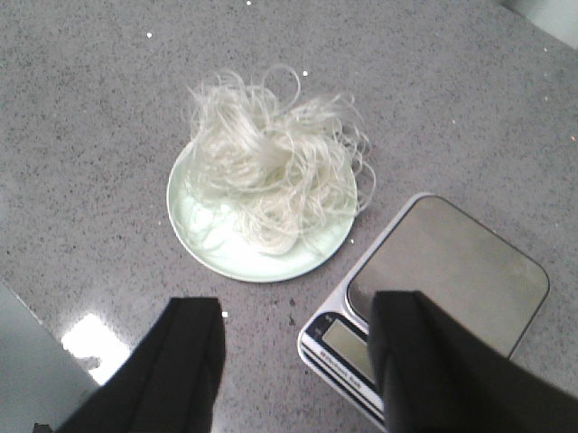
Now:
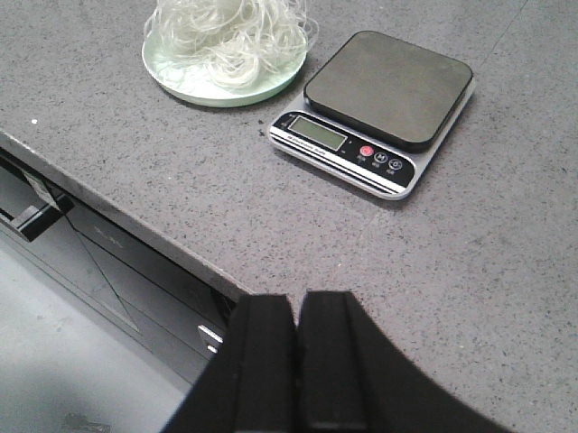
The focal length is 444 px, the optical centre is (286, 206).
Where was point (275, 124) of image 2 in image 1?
[307, 328]
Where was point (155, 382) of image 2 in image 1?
hidden
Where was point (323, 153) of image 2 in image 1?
[358, 386]
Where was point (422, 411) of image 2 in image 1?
on the gripper
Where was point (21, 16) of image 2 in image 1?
[31, 97]
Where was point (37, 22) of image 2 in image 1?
[50, 108]
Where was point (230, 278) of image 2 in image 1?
out of view
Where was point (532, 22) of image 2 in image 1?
out of view
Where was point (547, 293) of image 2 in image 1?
out of view
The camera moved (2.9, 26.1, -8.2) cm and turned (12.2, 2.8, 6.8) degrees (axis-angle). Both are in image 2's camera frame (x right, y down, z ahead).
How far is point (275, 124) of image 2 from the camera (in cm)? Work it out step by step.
In image 1: (307, 328)
Lens distortion: small
Corrected for the turn = (307, 328) rotated by (-12.2, -2.8, -6.8) degrees = (308, 435)
Parallax in y = 435 - 124 = 311 px
Pixels from centre = 435 - 206 = 229 px
Depth = (focal length × move down - pixels from centre × move ahead) / parallax = (444 × 26.1 - 229 × (-8.2)) / 311 = (11588.4 - (-1877.8)) / 311 = 13466.2 / 311 = 43.3 cm
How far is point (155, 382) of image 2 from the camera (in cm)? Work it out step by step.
In image 1: hidden, so can't triangulate
Estimated depth ≈ 112.8 cm
